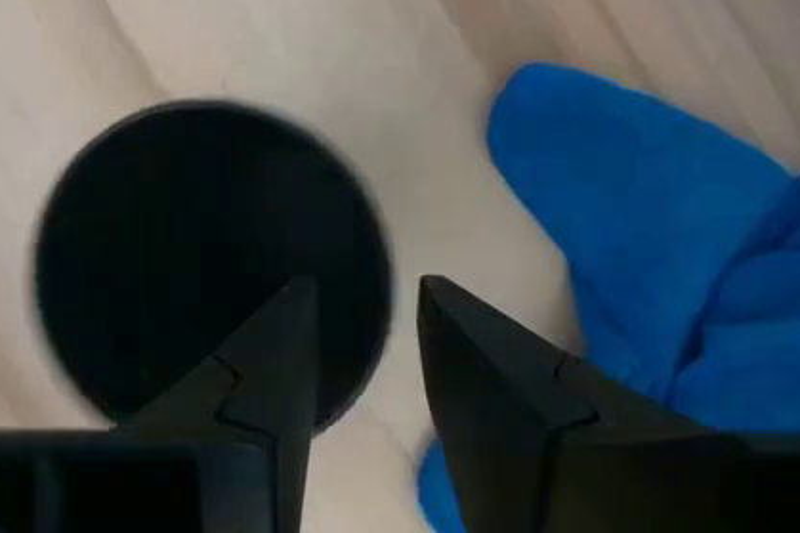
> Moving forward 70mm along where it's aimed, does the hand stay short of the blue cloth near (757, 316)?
Yes.
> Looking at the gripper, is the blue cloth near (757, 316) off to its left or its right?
Right.
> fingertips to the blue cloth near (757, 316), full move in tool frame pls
Right by 150mm / down by 65mm / forward by 100mm.
